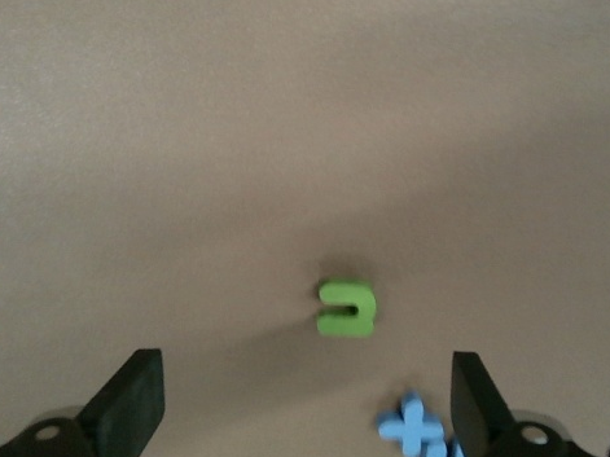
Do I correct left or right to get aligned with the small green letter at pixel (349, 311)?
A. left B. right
B
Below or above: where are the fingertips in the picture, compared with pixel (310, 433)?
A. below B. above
B
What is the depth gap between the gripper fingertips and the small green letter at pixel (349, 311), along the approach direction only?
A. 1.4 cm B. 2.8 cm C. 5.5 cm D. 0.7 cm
C
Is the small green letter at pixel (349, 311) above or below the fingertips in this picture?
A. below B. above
B
